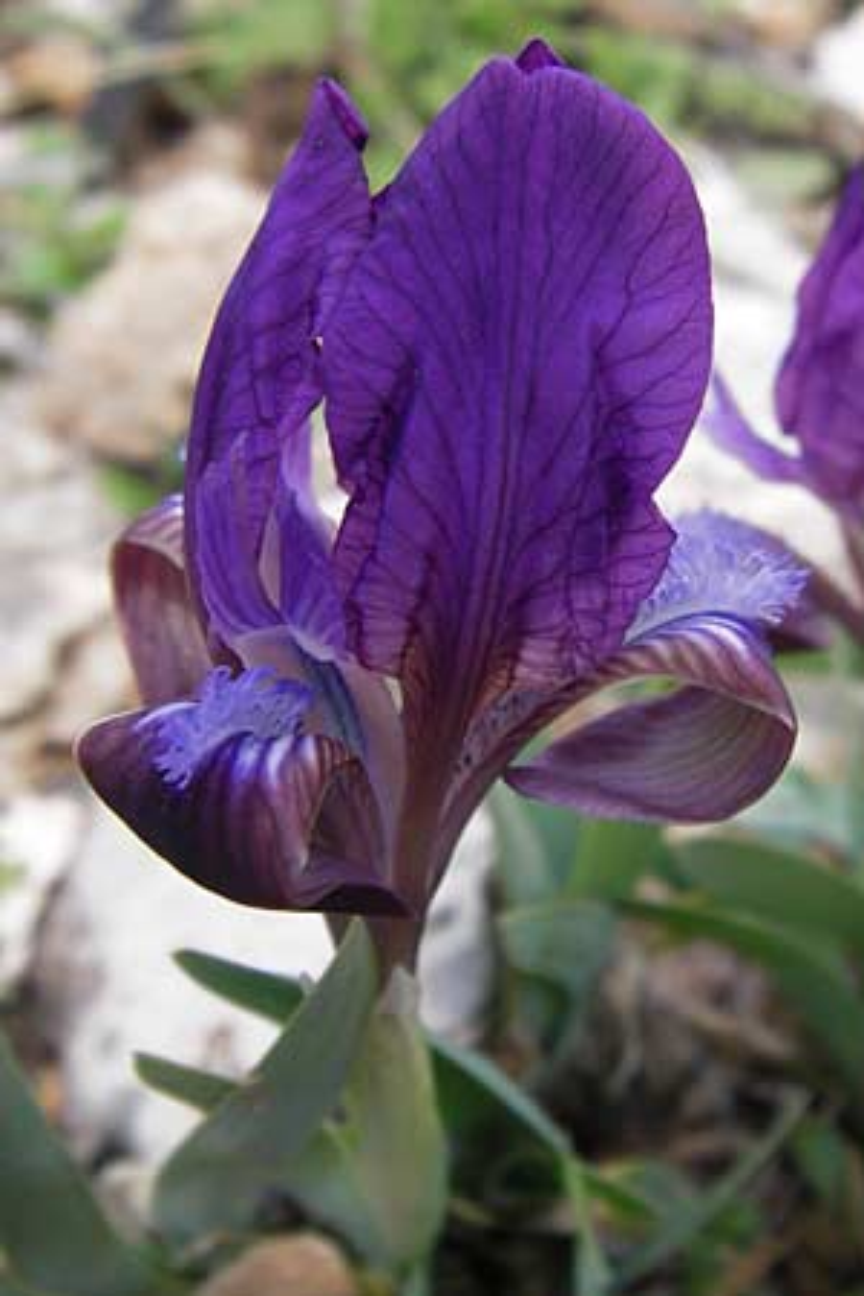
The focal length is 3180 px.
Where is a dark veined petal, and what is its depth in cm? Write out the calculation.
Location: (514, 387)
Edge pixels: (456, 727), (565, 70)
Apparent size = √((565 − 456)² + (727 − 70)²) = 666 px
Physical size ≈ 4.6 cm
Depth = focal length × physical size / apparent size = 3180 × 4.6 / 666 = 22.0 cm
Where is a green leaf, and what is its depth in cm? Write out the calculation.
Location: (272, 1107)
Edge pixels: (177, 1239), (375, 960)
Apparent size = √((375 − 177)² + (1239 − 960)²) = 342 px
Physical size ≈ 2.8 cm
Depth = focal length × physical size / apparent size = 3180 × 2.8 / 342 = 26.0 cm
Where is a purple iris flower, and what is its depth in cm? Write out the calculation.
Location: (444, 525)
Edge pixels: (324, 905), (583, 76)
Apparent size = √((583 − 324)² + (905 − 76)²) = 869 px
Physical size ≈ 6.2 cm
Depth = focal length × physical size / apparent size = 3180 × 6.2 / 869 = 22.7 cm
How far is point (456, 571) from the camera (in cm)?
22.8
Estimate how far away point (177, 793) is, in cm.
21.8
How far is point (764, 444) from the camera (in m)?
0.294
